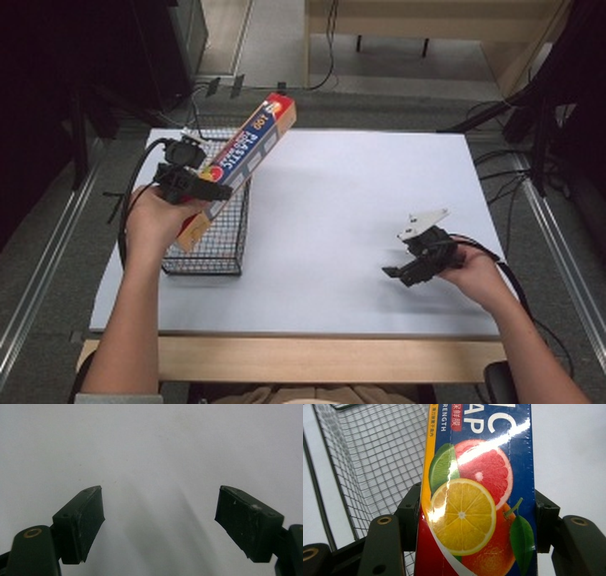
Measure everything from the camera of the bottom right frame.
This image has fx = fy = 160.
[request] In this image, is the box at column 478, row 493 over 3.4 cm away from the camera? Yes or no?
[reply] yes
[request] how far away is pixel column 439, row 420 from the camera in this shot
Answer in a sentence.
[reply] Pixel column 439, row 420 lies at roughly 8.1 cm from the camera.
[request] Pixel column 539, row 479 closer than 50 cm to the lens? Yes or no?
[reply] yes
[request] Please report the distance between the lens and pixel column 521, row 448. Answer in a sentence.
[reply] Along the camera's viewing axis, pixel column 521, row 448 is 7.8 cm out.
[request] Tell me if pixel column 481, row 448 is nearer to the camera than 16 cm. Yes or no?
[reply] yes
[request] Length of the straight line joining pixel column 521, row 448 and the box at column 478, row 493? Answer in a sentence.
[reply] The straight-line distance between pixel column 521, row 448 and the box at column 478, row 493 is 3.3 cm.
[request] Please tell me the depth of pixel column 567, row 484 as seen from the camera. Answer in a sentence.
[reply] Measured from the camera, pixel column 567, row 484 is 26.7 cm away.
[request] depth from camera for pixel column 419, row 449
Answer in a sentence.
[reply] From the lens, pixel column 419, row 449 is about 27.5 cm away.
